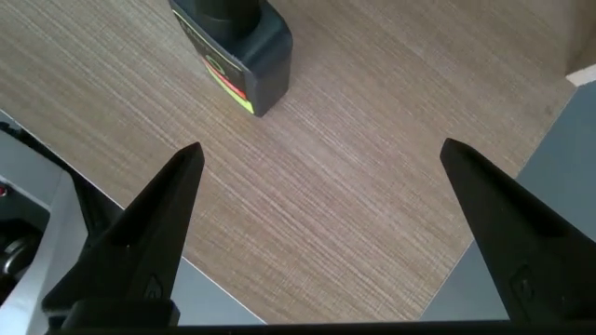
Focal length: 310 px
Q: Work out how far the point at (323, 154) is from the camera's viewpoint. Answer in a sentence.
A: It's 25.1 centimeters away.
Q: Tell me if the point at (243, 60) is nearer to the camera than 30 centimeters.
A: yes
Q: What is the distance between the camera and the point at (250, 153)? Answer in a sentence.
A: The camera is 24.6 centimeters from the point at (250, 153).
Q: From where this photo was taken, how far away is the point at (44, 121)? Tell me briefly.
A: Roughly 23.4 centimeters from the viewpoint.
Q: is the point at (113, 82) further away than 60 centimeters from cam
A: no
Q: Please report the distance between the lens and the point at (486, 175). Answer in a sentence.
A: The point at (486, 175) sits about 9.6 centimeters away.
Q: depth of the point at (65, 239)
Tell me briefly.
A: Around 75.9 centimeters.
